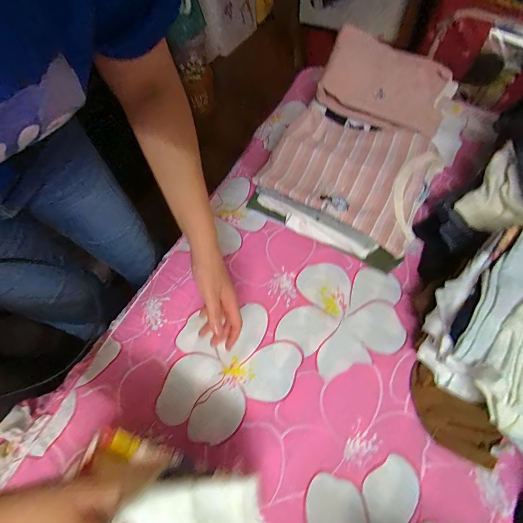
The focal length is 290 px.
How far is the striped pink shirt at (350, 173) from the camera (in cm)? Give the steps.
Edges: (280, 138), (421, 202)
Physical size ≈ 31.2 cm
Size in pixels = sqrt((421 - 280)^2 + (202 - 138)^2) = 155 px
Depth = focal length * physical size / size in pixels = 290 * 31.2 / 155 = 58.4 cm
